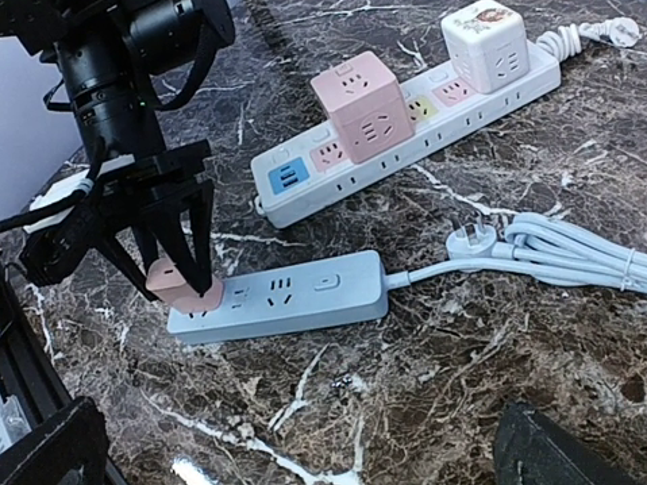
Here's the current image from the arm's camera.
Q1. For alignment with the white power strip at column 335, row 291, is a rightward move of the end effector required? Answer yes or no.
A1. yes

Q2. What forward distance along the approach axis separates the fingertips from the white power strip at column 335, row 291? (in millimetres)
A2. 189

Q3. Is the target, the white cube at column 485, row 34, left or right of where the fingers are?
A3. right

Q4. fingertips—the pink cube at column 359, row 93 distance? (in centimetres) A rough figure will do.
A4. 28

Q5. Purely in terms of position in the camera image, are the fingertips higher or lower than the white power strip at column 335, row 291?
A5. lower

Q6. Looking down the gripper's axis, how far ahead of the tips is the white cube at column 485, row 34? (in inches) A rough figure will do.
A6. 12

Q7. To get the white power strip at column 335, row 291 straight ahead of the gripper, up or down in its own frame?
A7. down

